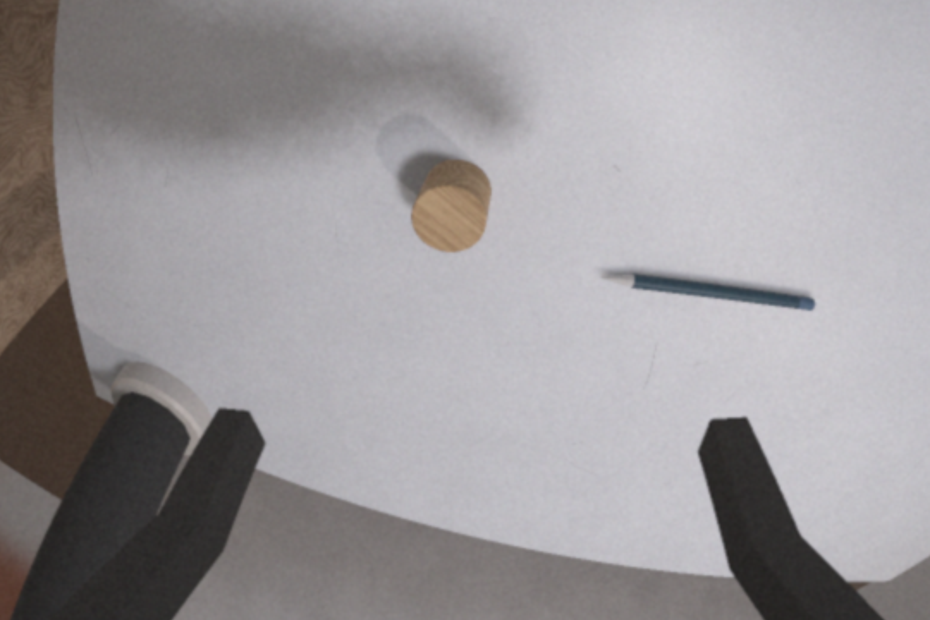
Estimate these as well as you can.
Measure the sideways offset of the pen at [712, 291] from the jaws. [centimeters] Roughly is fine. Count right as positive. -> +10
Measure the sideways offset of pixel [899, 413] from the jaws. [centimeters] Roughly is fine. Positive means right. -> +31
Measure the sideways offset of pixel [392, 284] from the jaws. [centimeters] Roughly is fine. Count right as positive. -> -6
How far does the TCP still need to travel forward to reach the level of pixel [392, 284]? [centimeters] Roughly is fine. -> 14
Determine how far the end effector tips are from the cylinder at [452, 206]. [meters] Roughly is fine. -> 0.11
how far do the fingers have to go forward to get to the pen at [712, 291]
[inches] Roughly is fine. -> 5
